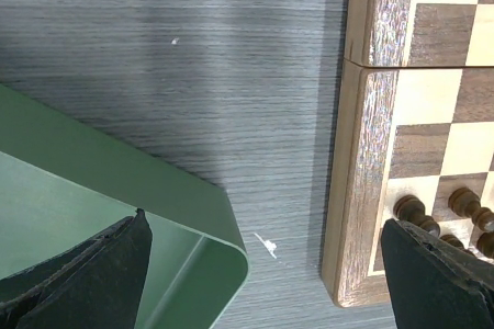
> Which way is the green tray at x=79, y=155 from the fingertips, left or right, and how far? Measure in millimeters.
left by 75 millimeters
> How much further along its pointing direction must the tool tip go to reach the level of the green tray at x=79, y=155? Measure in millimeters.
33 millimeters
